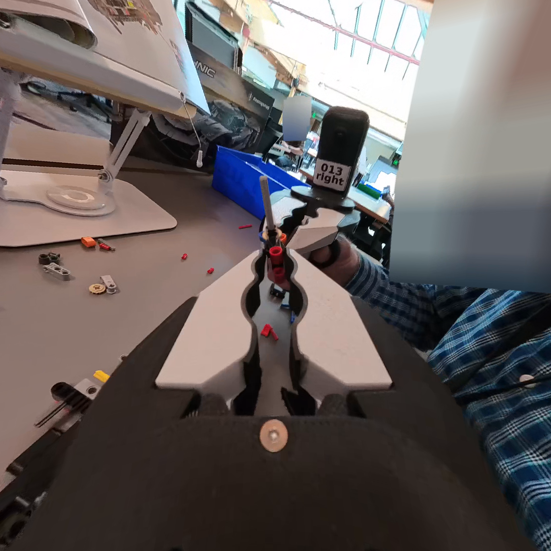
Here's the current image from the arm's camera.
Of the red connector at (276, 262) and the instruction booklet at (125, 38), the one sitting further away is the instruction booklet.
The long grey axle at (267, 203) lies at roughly 13.2 centimetres from the camera.
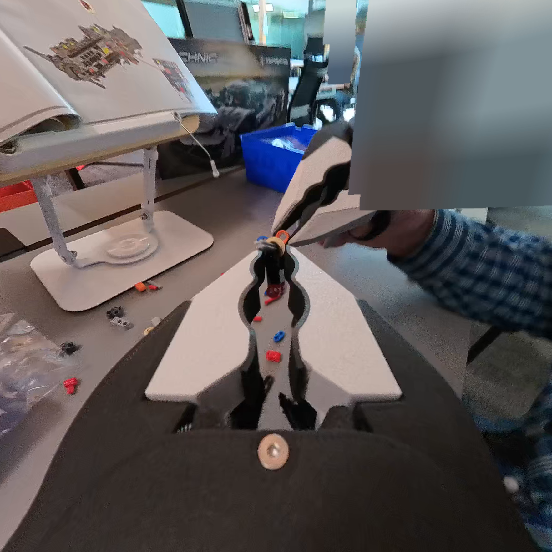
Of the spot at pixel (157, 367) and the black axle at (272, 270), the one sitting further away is the black axle at (272, 270).
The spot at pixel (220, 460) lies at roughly 4.8 centimetres from the camera.
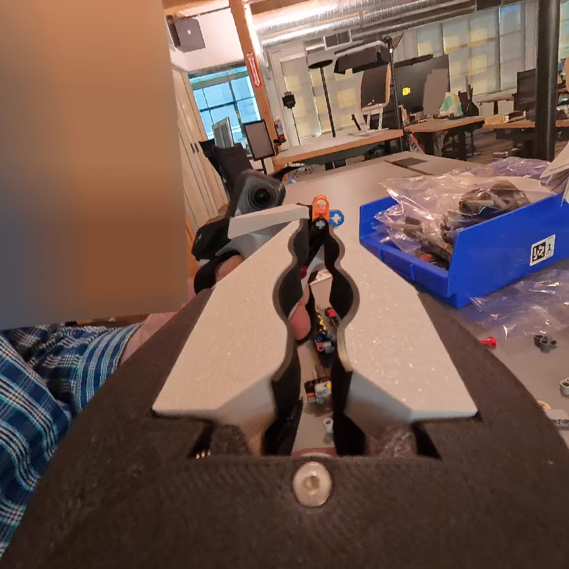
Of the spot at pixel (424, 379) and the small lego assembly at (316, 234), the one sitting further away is the small lego assembly at (316, 234).
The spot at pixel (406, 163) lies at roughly 138.4 centimetres from the camera.
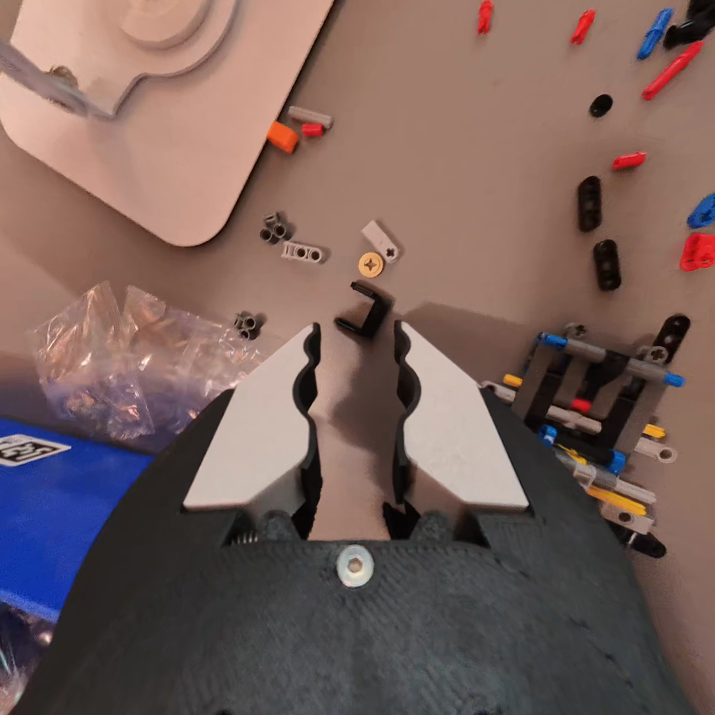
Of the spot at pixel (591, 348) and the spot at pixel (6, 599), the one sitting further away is the spot at pixel (591, 348).
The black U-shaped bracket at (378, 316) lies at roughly 16.1 centimetres from the camera.
